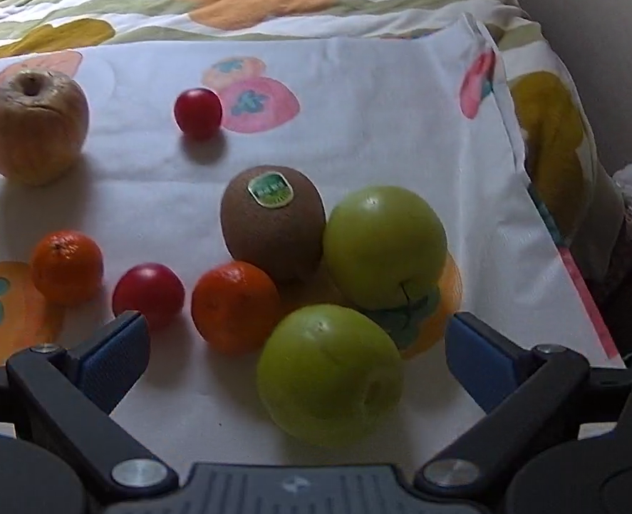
[request] The point at (130, 111) farther than the point at (72, 510) by?
A) 85 inches
B) 11 inches
C) 22 inches
D) 43 inches
[reply] B) 11 inches
[request] Let me know the depth of the point at (135, 304).
A) 9 inches
B) 14 inches
C) 6 inches
[reply] A) 9 inches
[request] Quick one: depth of the point at (53, 76)?
A) 19 inches
B) 11 inches
C) 3 inches
D) 6 inches
[reply] B) 11 inches
[request] Determine whether the point at (339, 312) is positioned at a distance of less than 20 inches from the camera.
A) No
B) Yes
[reply] B) Yes
[request] Give me the depth of the point at (65, 415).
A) 1 inch
B) 3 inches
[reply] B) 3 inches
[request] What is the distance between the camera and the point at (545, 251)?
A) 14 inches
B) 47 inches
C) 8 inches
D) 26 inches
[reply] C) 8 inches
